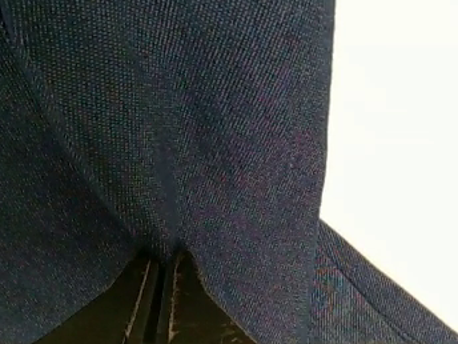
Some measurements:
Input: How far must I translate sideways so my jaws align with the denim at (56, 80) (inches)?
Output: Left 1.0in.
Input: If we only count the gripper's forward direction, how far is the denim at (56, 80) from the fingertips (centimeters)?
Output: Approximately 1.6cm.
